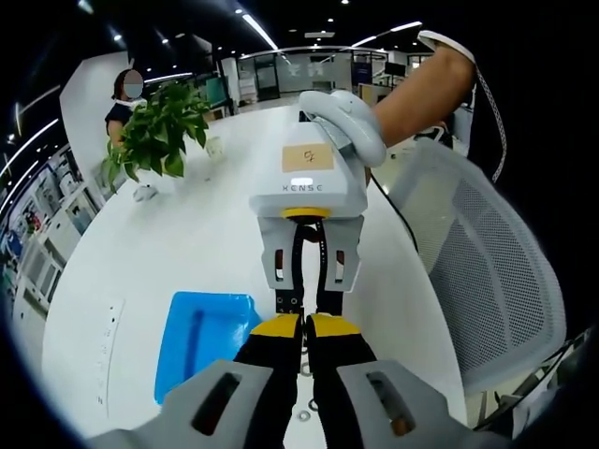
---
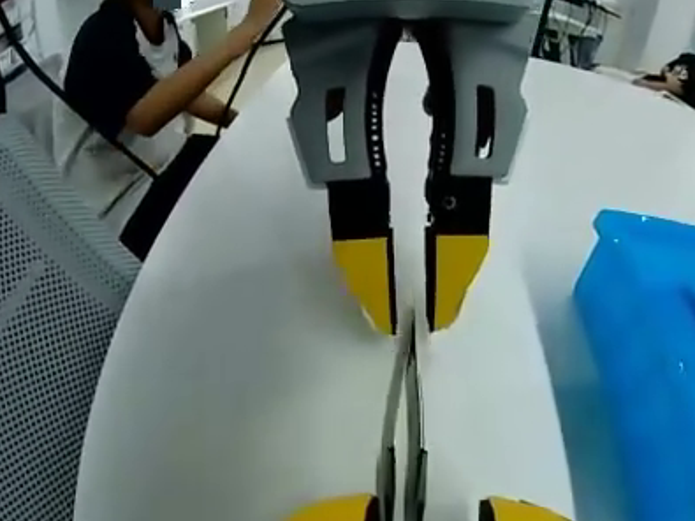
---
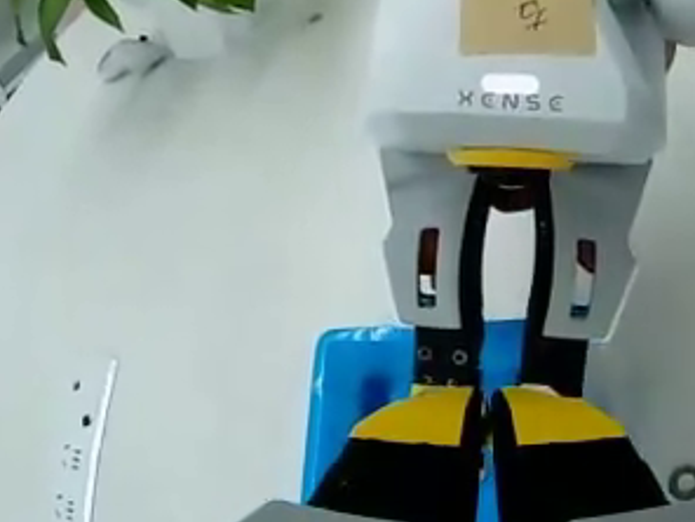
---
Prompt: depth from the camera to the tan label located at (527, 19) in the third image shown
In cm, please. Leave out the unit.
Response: 7.8

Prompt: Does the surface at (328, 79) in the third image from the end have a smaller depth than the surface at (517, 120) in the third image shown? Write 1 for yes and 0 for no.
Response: 0

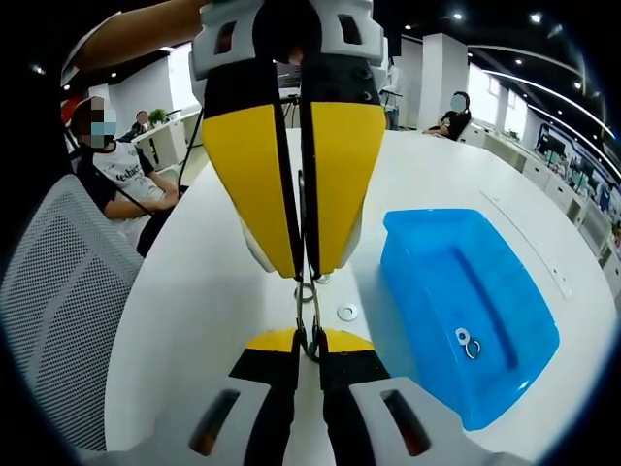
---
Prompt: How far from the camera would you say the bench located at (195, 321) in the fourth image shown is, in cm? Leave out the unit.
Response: 13.8

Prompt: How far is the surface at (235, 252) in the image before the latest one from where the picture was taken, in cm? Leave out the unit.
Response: 37.5

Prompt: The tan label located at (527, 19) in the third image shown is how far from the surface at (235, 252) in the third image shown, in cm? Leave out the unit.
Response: 32.2

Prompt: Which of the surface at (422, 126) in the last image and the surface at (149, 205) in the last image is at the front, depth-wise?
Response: surface at (149, 205) in the last image

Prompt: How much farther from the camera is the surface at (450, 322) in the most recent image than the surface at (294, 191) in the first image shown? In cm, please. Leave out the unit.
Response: 3.9

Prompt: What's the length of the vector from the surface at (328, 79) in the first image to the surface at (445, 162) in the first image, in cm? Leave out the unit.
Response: 662.0

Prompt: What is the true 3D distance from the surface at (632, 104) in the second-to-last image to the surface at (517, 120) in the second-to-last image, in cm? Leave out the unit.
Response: 2.2

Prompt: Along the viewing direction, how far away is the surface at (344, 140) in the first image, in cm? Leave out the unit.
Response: 9.7

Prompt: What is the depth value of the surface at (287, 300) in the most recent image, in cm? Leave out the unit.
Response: 15.8

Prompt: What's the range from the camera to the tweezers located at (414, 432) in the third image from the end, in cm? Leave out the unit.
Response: 13.6

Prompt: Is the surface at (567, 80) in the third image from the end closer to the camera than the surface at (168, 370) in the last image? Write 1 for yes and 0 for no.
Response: 0

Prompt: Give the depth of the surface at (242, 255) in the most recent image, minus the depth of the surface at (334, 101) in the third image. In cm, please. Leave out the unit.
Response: -24.6

